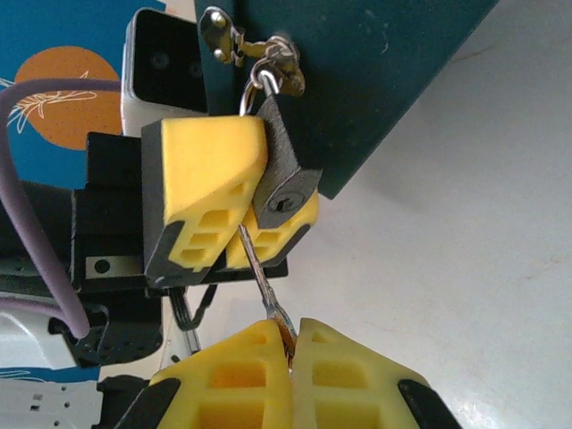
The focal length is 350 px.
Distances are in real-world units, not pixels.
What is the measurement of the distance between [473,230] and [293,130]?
12.3 centimetres

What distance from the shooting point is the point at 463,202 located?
0.592 ft

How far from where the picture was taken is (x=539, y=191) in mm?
149

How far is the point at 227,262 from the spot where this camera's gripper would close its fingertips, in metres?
0.055

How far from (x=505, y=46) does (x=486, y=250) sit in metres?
0.101

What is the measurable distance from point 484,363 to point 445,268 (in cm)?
4.7

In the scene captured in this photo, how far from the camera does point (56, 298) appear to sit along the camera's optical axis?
143 mm

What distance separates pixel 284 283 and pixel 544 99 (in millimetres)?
248

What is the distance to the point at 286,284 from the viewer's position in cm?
33.5

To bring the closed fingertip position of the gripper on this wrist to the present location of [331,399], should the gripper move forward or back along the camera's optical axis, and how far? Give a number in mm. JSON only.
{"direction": "back", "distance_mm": 35}

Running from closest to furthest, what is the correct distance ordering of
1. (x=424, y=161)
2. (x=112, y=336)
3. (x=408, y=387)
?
(x=408, y=387) → (x=424, y=161) → (x=112, y=336)

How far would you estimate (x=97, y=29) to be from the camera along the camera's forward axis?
1.795ft

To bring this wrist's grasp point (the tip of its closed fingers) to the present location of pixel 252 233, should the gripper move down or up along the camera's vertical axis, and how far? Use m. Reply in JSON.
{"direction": "up", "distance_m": 0.027}

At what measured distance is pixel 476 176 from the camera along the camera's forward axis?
0.176 meters

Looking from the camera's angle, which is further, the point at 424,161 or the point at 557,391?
the point at 424,161

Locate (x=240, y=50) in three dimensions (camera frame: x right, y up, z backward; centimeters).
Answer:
(-1.5, 5.7, -12.1)

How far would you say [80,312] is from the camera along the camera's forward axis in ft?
0.496

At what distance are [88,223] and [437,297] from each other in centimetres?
17.2

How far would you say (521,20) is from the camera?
16.7 centimetres

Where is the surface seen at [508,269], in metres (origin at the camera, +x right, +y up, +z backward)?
(0.100, -0.024, -0.155)

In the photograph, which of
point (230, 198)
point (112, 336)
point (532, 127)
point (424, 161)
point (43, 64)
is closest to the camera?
point (230, 198)

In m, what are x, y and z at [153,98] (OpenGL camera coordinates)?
(-0.062, 0.055, -0.166)

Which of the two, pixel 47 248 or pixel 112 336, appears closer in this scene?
pixel 47 248

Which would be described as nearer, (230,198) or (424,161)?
(230,198)

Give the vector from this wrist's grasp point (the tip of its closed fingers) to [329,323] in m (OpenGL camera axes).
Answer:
(0.033, -0.049, -0.172)

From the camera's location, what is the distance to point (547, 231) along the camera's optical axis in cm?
14.4

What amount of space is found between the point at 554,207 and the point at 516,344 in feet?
0.195
